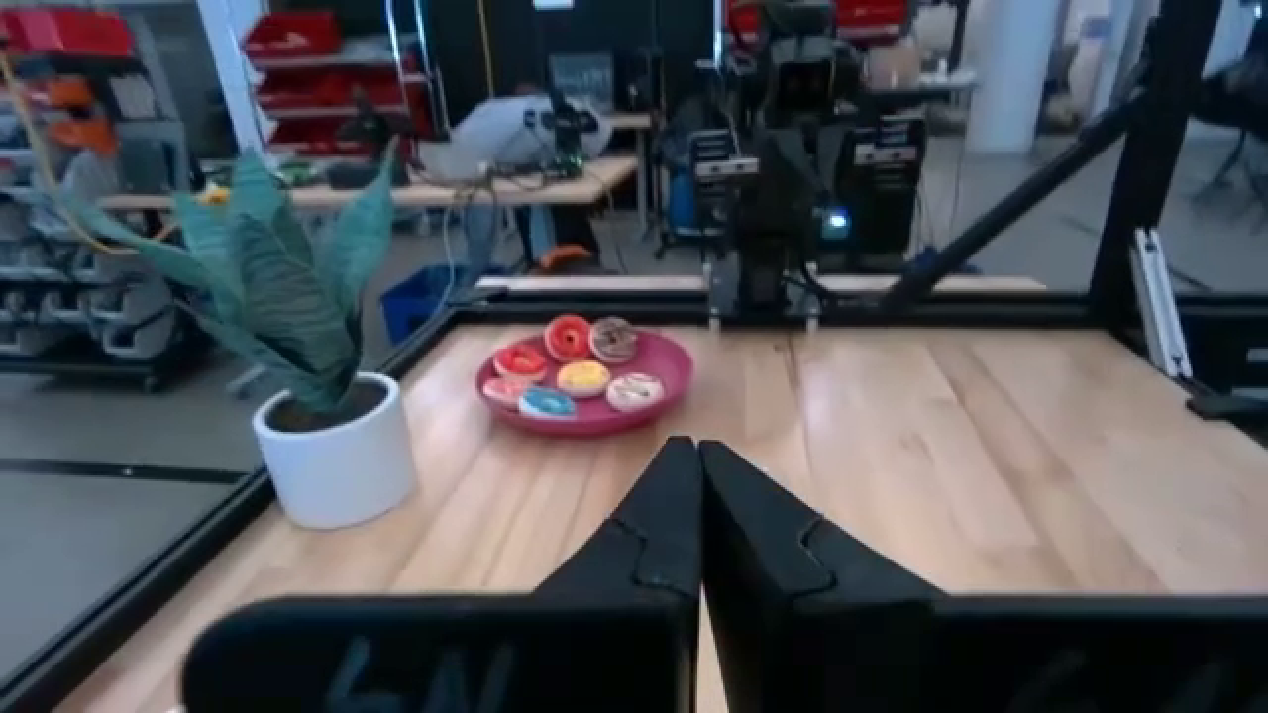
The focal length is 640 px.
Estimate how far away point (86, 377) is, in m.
2.650
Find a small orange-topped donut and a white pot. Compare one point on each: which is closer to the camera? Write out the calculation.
Small orange-topped donut: pixel (518, 359), depth ~ 61.1 cm
White pot: pixel (341, 468), depth ~ 42.0 cm
Comparison: 42.0 < 61.1
Closer to the camera: white pot
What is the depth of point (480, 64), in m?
3.595
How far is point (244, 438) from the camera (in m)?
2.154
